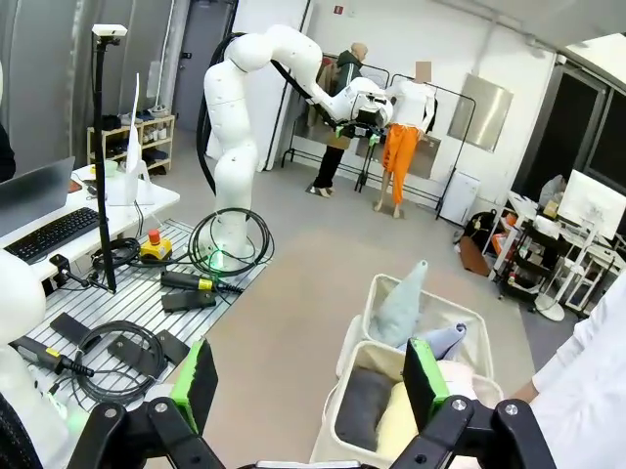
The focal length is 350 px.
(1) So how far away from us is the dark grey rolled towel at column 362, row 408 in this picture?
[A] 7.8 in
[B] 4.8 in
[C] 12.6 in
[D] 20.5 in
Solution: D
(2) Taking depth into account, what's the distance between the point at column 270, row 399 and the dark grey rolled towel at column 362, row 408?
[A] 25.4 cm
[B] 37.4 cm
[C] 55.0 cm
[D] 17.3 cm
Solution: D
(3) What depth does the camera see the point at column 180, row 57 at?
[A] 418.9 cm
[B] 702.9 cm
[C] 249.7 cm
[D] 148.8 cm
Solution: A
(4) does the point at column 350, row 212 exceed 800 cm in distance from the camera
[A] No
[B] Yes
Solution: A
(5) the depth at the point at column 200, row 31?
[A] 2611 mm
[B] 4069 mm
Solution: B
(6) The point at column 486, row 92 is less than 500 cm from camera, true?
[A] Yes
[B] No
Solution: A
